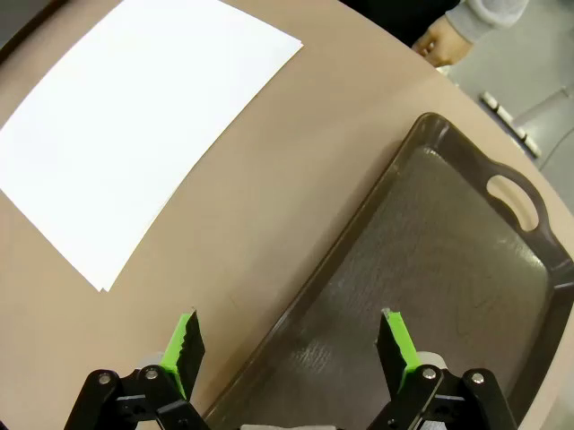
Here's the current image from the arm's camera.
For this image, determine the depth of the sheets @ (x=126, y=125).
25.1 cm
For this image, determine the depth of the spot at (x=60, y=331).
21.3 cm
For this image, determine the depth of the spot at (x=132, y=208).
24.1 cm
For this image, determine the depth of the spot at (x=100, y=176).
24.1 cm
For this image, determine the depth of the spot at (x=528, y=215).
29.6 cm
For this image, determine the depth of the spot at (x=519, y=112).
152.3 cm
